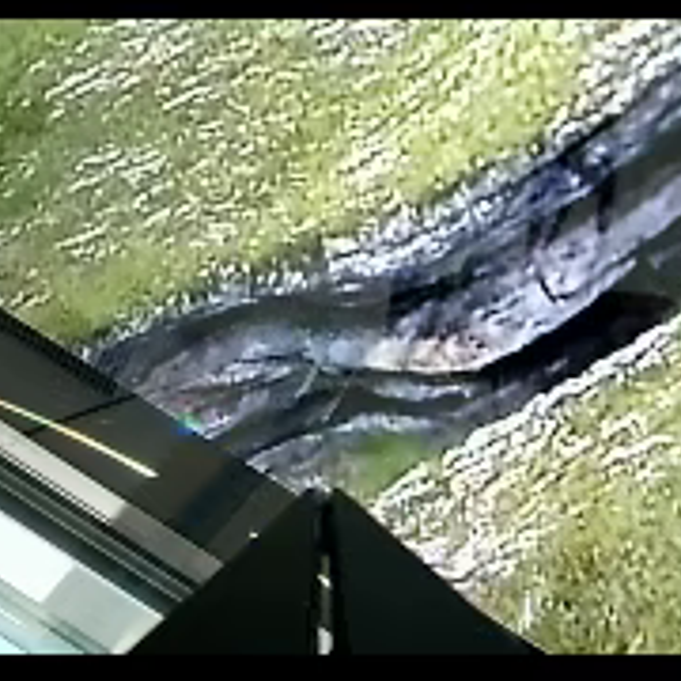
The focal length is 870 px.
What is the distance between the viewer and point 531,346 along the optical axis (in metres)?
0.273

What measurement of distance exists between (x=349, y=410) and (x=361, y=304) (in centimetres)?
3.6

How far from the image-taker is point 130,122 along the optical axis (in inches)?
11.16

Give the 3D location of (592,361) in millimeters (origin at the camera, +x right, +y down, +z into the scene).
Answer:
(77, 7, 270)

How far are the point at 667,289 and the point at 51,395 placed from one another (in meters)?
0.209

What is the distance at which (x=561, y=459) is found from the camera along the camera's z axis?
27.9 cm

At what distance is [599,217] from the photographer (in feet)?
0.856

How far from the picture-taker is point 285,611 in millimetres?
118

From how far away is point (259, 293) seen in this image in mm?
287

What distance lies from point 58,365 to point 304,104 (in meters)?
0.126

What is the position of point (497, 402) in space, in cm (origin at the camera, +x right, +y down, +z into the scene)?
(5.0, 2.0, 27.9)

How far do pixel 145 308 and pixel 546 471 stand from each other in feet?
0.473

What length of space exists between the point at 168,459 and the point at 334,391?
6.6 cm

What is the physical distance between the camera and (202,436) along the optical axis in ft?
0.987

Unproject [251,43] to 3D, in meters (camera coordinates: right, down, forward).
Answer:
(-0.027, -0.091, 0.270)

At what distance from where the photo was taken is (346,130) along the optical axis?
0.886 ft

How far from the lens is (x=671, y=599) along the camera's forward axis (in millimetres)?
283

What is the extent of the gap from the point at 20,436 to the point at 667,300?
225 mm
